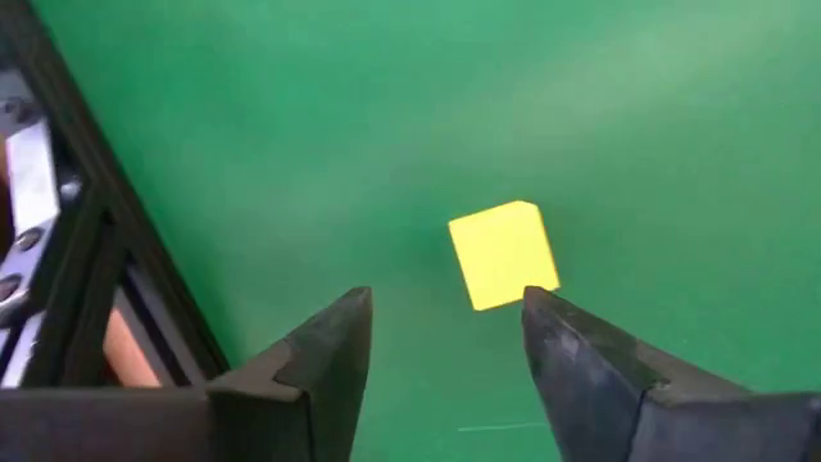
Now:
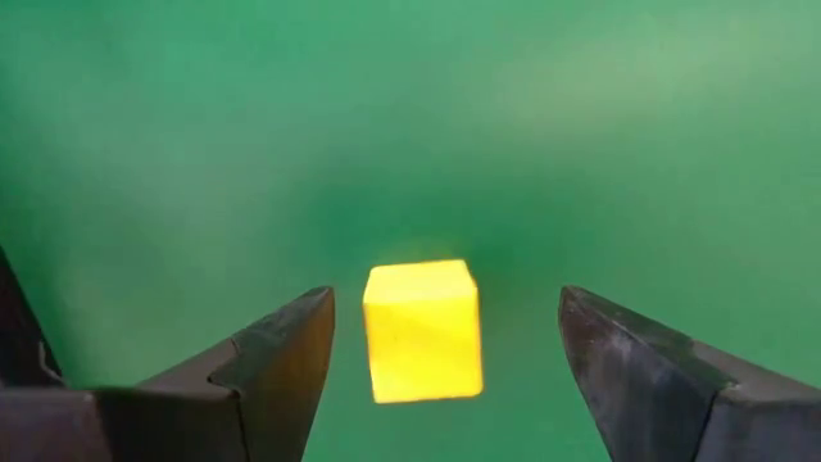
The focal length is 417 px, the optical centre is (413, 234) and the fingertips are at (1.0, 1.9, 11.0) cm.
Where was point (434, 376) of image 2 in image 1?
[517, 283]
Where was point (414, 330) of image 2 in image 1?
[494, 249]
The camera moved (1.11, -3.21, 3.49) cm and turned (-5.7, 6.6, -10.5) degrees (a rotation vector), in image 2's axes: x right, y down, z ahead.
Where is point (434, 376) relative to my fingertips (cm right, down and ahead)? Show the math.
Same point in image 1: (517, 283)
Lens distortion: small
Without the rotation = (517, 283) rotated by (5.7, -6.6, 10.5) degrees = (460, 254)
Disparity in y = 254 - 376 = -122 px
Pixels from centre = 254 - 234 = 20 px
Depth = (focal length * move down - pixels from centre * move ahead) / disparity = (417 * (-3.21) - 20 * 3.49) / (-122) = (-1338.57 - 69.8) / (-122) = -1408.37 / (-122) = 11.5 cm
Right of the camera = (x - centre x) * depth / focal length = (434 - 413) * 11.5 / 417 = 0.6 cm
Down from the camera = (y - centre y) * depth / focal length = (376 - 234) * 11.5 / 417 = 3.9 cm
Offset = (right, down, depth) - fingertips = (0.6, 3.9, 11.5) - (1.0, 1.9, 11.0) = (-0.4, 2.0, 0.5) cm
Between the fingers? no
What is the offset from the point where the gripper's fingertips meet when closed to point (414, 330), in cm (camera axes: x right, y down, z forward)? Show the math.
Same point in image 1: (494, 249)
Lens distortion: small
Without the rotation = (494, 249) rotated by (5.7, -6.6, 10.5) degrees = (445, 218)
Disparity in y = 218 - 330 = -112 px
Pixels from centre = 218 - 234 = -16 px
Depth = (focal length * move down - pixels from centre * move ahead) / disparity = (417 * (-3.21) - (-16) * 3.49) / (-112) = (-1338.57 - (-55.84)) / (-112) = -1282.73 / (-112) = 11.5 cm
Right of the camera = (x - centre x) * depth / focal length = (414 - 413) * 11.5 / 417 = 0.0 cm
Down from the camera = (y - centre y) * depth / focal length = (330 - 234) * 11.5 / 417 = 2.6 cm
Offset = (right, down, depth) - fingertips = (0.0, 2.6, 11.5) - (1.0, 1.9, 11.0) = (-1.0, 0.7, 0.5) cm
Between the fingers? yes
